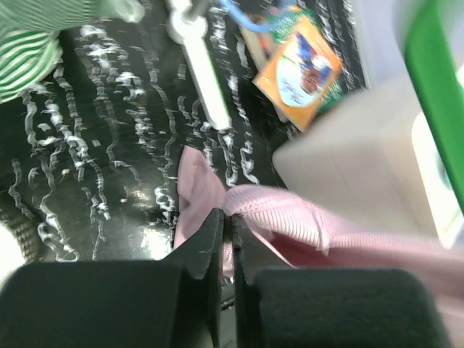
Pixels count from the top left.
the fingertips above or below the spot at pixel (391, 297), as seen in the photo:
Above.
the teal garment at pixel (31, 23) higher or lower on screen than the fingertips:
Higher.
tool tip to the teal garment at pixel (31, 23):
331 millimetres.
